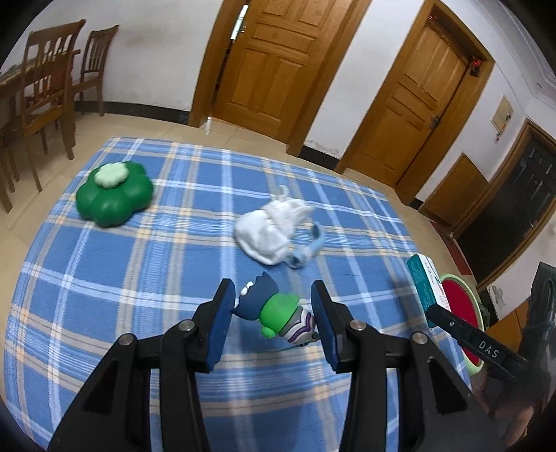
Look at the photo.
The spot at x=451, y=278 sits 36 cm from the camera.
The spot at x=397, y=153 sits 187 cm from the camera.
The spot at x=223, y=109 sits 173 cm from the camera.
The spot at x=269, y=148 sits 169 cm from the camera.
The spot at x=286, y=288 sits 20 cm from the camera.
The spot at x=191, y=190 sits 24 cm from the camera.
